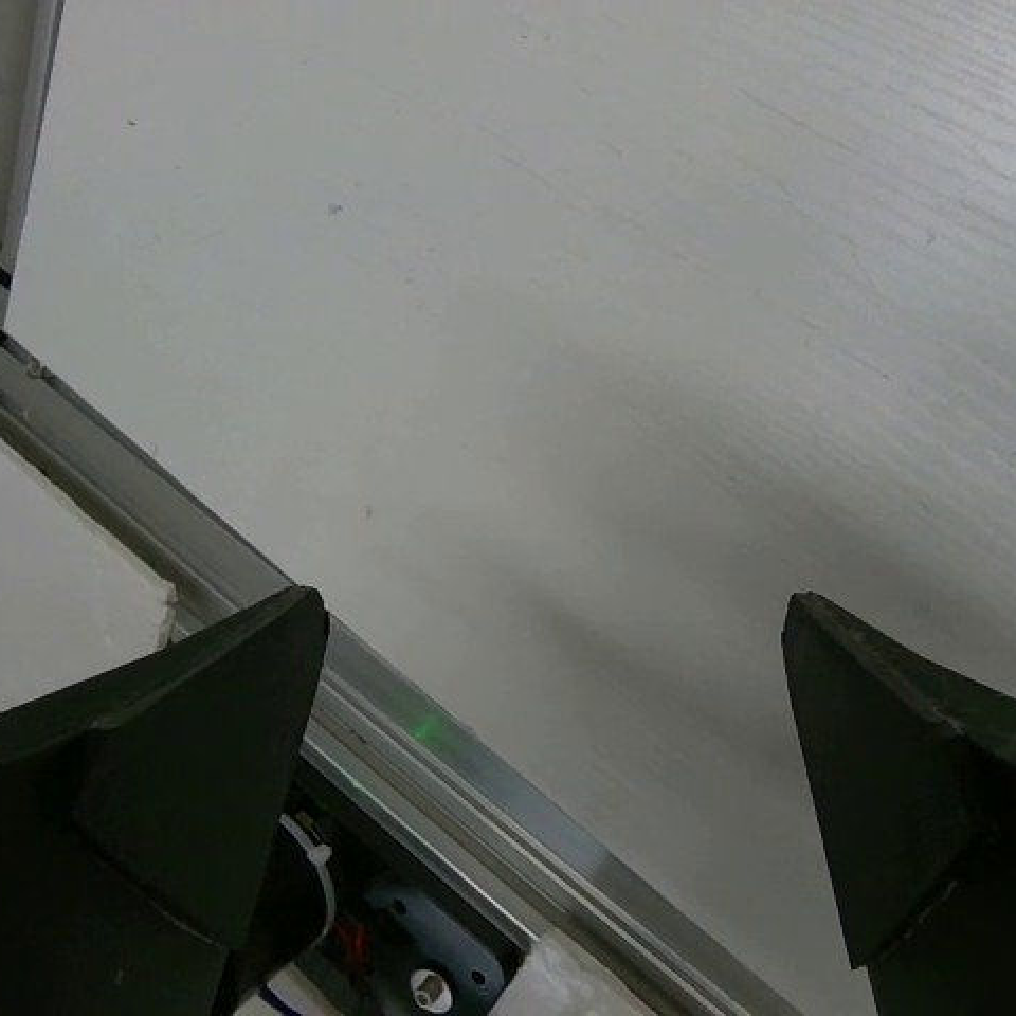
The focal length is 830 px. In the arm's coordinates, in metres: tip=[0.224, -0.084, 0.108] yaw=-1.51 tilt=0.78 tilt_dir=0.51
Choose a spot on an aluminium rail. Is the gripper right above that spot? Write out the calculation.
Aluminium rail: pixel (407, 731)
Spot straight below the gripper: (704, 511)
Offset right in the picture ≈ -0.127 m
Offset up in the picture ≈ -0.105 m
Picture right, in the arm's axes = (cos(yaw), sin(yaw)) = (cos(-1.51), sin(-1.51)) = (0.061, -0.998)
Picture up, in the arm's axes = (-sin(yaw), cos(yaw)) = (0.998, 0.061)
Move = offset right · picture right + offset up · picture up = -0.127 · (0.061, -0.998) + (-0.105) · (0.998, 0.061) = (-0.113, 0.120) m
Goal = tip + move = (0.224, -0.084) + (-0.113, 0.120) = (0.111, 0.036) m
Length of the move = √((-0.113)² + 0.120²) = 0.165 m
Lined up (within 0.02 m)? 0.165 ≥ 0.02, so no
